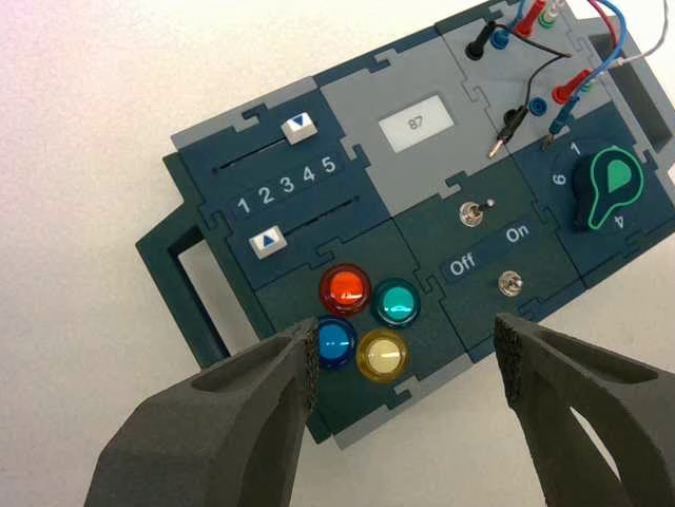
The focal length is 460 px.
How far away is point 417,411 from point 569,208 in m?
0.19

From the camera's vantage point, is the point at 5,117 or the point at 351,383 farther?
the point at 5,117

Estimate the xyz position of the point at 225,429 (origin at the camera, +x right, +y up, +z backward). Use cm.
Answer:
(-1.6, -2.5, -6.6)

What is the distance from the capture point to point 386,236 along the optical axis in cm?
28.7

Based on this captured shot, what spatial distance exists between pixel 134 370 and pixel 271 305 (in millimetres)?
143

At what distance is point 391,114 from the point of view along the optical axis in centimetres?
29.8

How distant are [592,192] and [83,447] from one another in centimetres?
39.7

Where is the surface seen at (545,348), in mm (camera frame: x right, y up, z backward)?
(45, -20, -95)

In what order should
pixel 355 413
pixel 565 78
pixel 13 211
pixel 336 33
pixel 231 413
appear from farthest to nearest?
pixel 336 33, pixel 13 211, pixel 565 78, pixel 355 413, pixel 231 413

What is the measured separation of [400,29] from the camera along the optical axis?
412mm

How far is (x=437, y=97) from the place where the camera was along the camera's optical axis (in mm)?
304

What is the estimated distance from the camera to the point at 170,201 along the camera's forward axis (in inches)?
14.46

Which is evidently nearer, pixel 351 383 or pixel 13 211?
pixel 351 383

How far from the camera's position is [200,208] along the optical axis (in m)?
0.28

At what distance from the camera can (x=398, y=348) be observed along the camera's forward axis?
0.873ft

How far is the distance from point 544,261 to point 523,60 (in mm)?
146

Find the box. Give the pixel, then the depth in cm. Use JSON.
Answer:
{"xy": [427, 259], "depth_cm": 28.9}

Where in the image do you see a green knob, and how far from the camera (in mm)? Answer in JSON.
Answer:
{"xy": [606, 189], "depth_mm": 295}

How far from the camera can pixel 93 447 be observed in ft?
1.11
